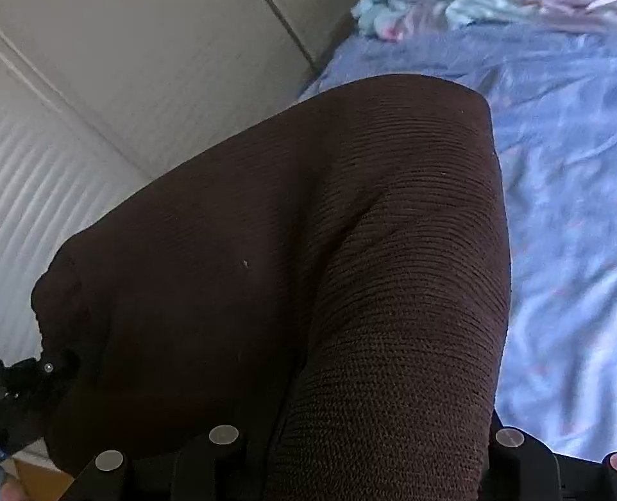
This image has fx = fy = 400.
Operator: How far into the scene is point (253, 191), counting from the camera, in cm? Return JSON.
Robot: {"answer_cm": 14.1}
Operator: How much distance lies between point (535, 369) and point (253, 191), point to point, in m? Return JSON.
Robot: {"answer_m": 0.323}
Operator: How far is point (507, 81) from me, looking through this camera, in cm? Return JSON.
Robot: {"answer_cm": 47.0}
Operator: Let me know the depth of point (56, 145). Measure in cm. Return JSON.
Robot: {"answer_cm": 85.1}
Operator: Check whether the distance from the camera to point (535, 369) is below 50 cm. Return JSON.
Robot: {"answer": true}
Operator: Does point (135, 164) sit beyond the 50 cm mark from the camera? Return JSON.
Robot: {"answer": true}
